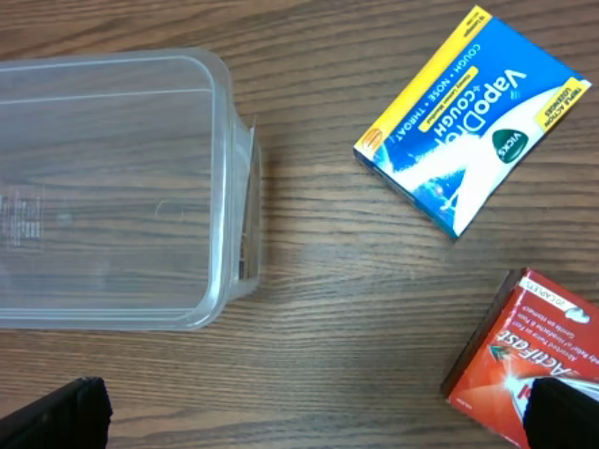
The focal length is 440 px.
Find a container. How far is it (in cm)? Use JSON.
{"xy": [73, 162], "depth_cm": 32.4}
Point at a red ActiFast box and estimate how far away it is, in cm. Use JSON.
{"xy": [545, 336], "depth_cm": 23.2}
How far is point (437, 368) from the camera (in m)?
0.272
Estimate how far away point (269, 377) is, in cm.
28.9
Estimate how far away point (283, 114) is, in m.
0.301
